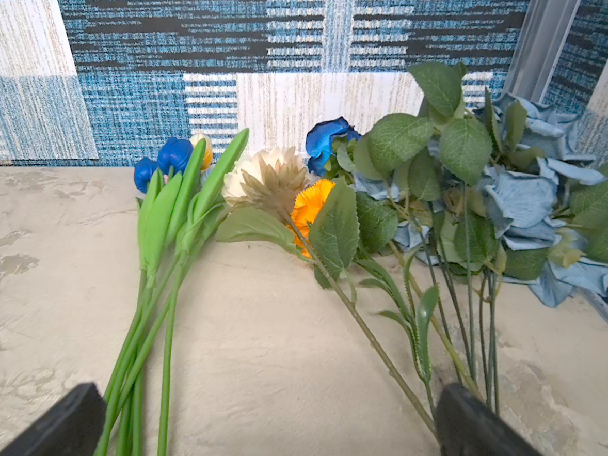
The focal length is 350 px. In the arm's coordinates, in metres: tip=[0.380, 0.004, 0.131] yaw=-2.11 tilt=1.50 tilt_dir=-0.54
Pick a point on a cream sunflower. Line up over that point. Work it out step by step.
Cream sunflower: at (265, 180)
Spot straight below the gripper: below the image
Error right in the image ≈ 0.000 m
Error up in the image ≈ 0.219 m
Image right, in the arm's axes = (cos(yaw), sin(yaw)) = (cos(-2.11), sin(-2.11)) = (-0.513, -0.858)
Image up, in the arm's axes = (-sin(yaw), cos(yaw)) = (0.858, -0.513)
Move = error right * image right + error up * image up = 0.000 * (-0.513, -0.858) + 0.219 * (0.858, -0.513) = (0.188, -0.112) m
New position = tip + move = (0.380, 0.004) + (0.188, -0.112) = (0.568, -0.108) m
Length of the move = sqrt(0.188^2 + (-0.112)^2) = 0.219 m
Lined up already (within 0.02 m)? 0.219 >= 0.02, so no
